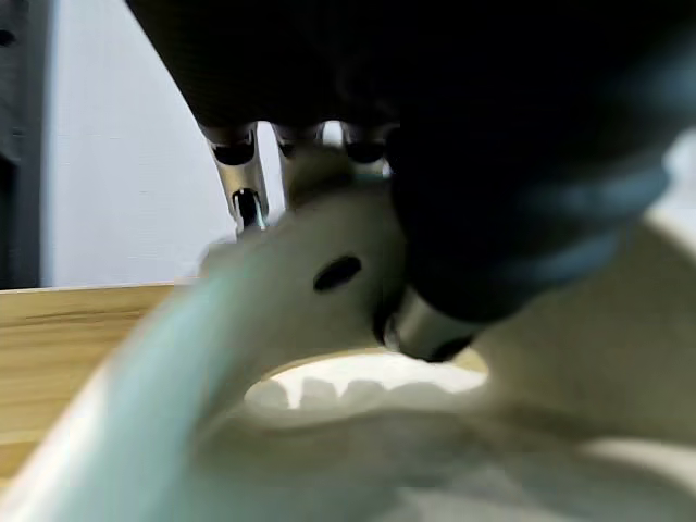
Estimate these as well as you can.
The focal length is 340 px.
Of the surface at [203, 318] and the surface at [110, 89], the one farther from the camera is the surface at [110, 89].
Of the surface at [246, 432] and the surface at [234, 270], the one with the larger depth is the surface at [246, 432].
The image puts the surface at [233, 381] at a depth of 9.2 cm.
The segment joining the surface at [110, 89] and the surface at [246, 432] has a length of 16.1 cm.
